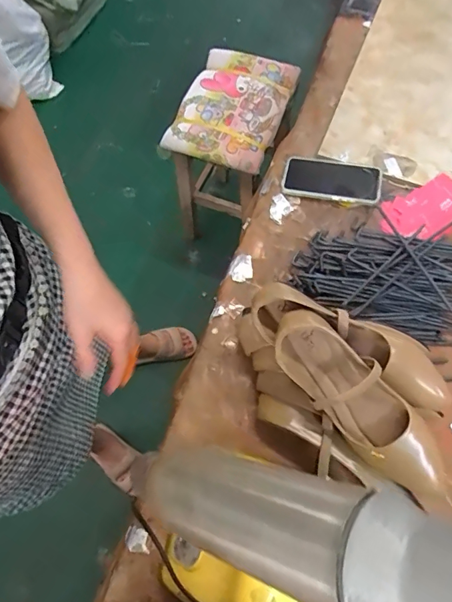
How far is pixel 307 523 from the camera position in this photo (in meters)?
0.207

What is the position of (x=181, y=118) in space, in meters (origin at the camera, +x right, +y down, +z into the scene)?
(-0.108, -0.446, 1.068)

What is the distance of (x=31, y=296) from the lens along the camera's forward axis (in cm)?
47.0

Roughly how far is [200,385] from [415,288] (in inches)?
14.26

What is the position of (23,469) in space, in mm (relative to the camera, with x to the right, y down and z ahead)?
(-273, 228, 591)

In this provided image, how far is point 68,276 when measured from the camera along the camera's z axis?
0.473 meters

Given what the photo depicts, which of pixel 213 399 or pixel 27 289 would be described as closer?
pixel 27 289

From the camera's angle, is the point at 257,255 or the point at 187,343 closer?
the point at 257,255

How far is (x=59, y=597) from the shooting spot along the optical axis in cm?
120.1

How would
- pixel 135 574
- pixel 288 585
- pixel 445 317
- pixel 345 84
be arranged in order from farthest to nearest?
pixel 345 84 → pixel 445 317 → pixel 135 574 → pixel 288 585

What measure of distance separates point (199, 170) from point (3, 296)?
3.029ft

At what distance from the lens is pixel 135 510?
0.592 meters

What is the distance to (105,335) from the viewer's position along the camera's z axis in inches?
19.63

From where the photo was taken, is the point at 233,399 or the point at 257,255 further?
the point at 257,255

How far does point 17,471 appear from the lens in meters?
0.578

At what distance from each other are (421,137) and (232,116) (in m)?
0.460

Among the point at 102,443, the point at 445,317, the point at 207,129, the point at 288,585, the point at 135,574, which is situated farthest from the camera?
the point at 102,443

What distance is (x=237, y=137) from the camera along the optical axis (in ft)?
3.421

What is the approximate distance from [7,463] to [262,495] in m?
0.434

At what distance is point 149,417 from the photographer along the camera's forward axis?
47.70 inches

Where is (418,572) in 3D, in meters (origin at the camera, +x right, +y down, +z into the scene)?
(0.071, 0.100, 0.161)

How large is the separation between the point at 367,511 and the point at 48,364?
1.458 feet

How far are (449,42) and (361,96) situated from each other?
0.751 ft
